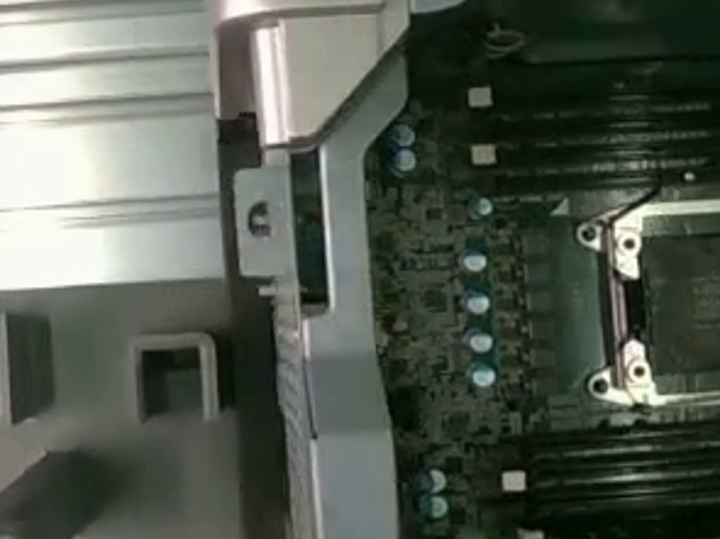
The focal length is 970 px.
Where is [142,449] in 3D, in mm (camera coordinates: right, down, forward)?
(-81, 67, 354)

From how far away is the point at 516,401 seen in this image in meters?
0.362

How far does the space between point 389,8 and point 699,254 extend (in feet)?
0.676

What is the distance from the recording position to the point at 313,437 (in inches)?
7.96

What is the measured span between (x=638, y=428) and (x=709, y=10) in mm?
149

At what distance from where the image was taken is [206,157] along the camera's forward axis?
36.7cm

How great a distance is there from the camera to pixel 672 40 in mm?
353

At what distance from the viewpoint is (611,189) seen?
36.8 centimetres

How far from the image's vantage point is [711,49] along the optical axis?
0.368 m

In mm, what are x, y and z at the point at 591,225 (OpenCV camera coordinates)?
(84, -16, 366)

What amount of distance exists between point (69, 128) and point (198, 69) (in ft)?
0.179

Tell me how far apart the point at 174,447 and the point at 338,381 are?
0.163 m

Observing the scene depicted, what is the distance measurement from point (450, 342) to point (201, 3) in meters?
0.161

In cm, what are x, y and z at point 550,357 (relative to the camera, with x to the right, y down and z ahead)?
(6.8, 3.2, 35.9)

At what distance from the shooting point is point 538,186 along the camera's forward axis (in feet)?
1.194

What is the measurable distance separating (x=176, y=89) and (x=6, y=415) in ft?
0.454

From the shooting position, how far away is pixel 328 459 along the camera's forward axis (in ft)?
0.658

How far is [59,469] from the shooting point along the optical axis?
32.3 cm
